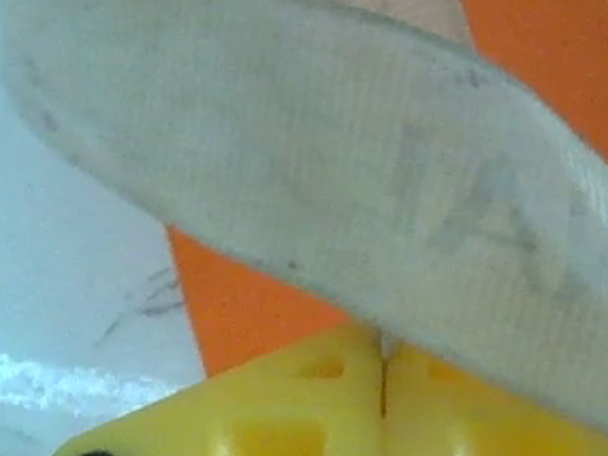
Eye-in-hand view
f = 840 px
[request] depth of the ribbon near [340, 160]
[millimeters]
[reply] 89
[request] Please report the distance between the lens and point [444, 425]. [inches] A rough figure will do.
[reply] 3
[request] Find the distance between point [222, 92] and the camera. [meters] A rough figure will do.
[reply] 0.09
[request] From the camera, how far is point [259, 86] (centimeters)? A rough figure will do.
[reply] 9
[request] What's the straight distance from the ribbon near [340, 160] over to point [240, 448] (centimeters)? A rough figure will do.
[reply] 3
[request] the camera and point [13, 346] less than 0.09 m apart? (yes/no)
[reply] No
